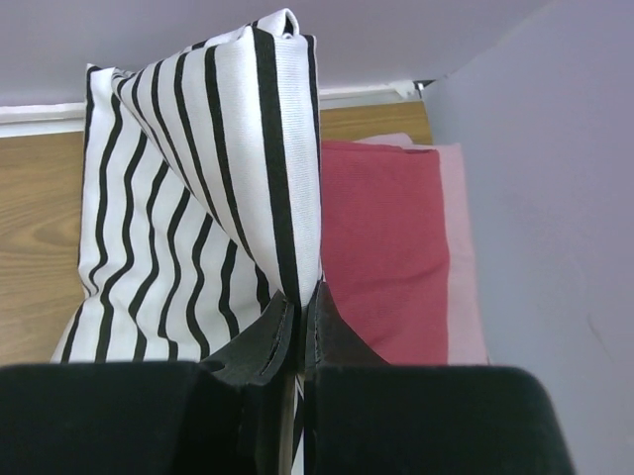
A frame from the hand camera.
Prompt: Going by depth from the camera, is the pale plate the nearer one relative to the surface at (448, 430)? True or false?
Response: I can't see the pale plate here.

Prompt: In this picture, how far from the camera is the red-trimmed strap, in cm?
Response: I can't find the red-trimmed strap in this picture.

Prompt: Point to the red cloth.
Response: (381, 246)

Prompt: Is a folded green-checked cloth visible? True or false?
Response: false

